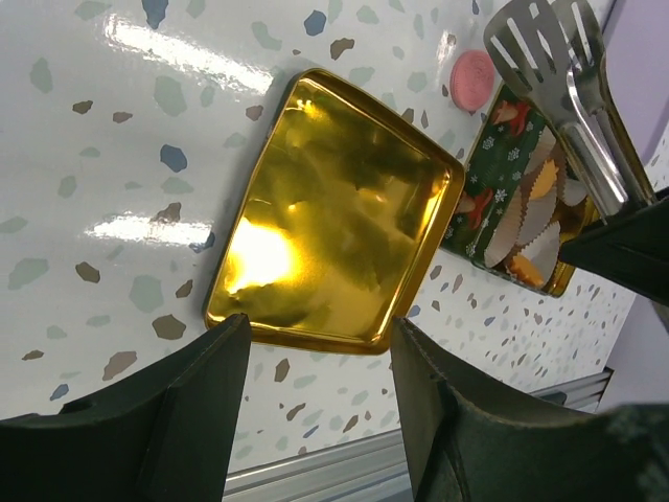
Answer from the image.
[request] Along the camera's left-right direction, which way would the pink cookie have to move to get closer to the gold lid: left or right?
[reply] left
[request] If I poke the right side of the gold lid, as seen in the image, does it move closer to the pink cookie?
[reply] no
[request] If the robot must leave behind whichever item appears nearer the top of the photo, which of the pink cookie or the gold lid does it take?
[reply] the gold lid
